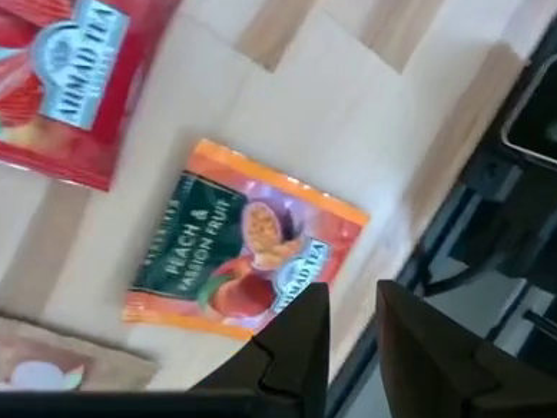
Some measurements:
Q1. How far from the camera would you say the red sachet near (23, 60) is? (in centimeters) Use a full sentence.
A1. The distance between the lens and the red sachet near (23, 60) is 12.1 cm.

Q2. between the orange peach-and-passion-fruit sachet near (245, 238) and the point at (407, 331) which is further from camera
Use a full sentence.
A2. Comparing how far the orange peach-and-passion-fruit sachet near (245, 238) and the point at (407, 331) are from the camera, the farther is the orange peach-and-passion-fruit sachet near (245, 238).

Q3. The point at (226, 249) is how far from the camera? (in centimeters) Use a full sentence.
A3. Along the camera's viewing axis, the point at (226, 249) is 16.3 cm out.

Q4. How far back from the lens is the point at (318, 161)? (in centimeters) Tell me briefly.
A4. The depth at the point at (318, 161) is 17.0 cm.

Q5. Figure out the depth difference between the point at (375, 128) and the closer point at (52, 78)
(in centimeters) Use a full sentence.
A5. The offset in depth of the point at (375, 128) relative to the point at (52, 78) is 4.9 cm.

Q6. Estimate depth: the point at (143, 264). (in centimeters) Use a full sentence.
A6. The point at (143, 264) lies at roughly 15.5 cm from the camera.

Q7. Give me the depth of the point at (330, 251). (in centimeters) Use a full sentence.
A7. The point at (330, 251) appears at a camera distance of 18.1 cm.

